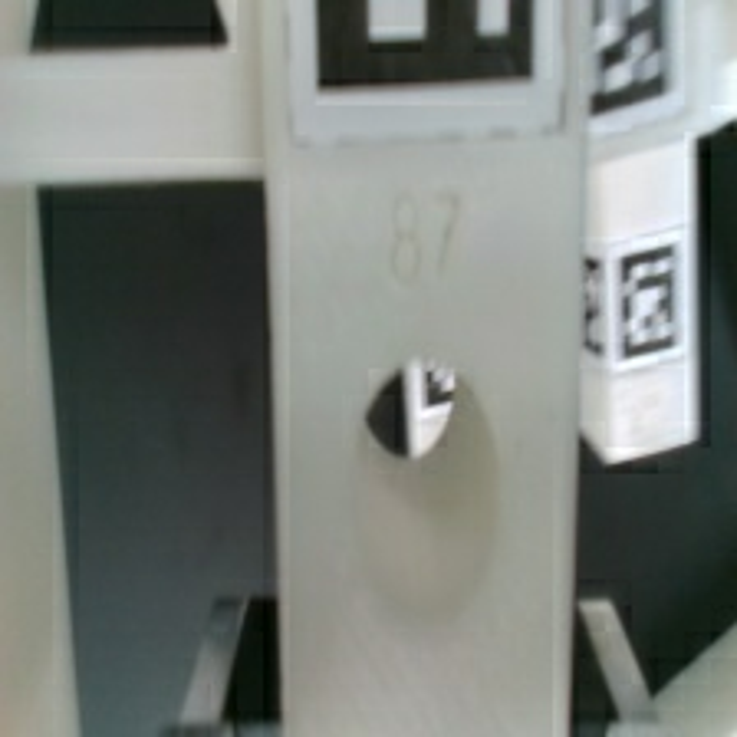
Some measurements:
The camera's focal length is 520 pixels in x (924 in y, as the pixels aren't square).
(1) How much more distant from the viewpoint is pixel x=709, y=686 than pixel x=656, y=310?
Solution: approx. 34 millimetres
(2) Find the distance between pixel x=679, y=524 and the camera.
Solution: approx. 215 millimetres
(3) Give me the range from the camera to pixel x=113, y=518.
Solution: approx. 230 millimetres
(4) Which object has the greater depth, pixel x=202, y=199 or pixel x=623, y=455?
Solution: pixel x=202, y=199
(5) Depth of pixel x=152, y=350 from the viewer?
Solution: approx. 222 millimetres
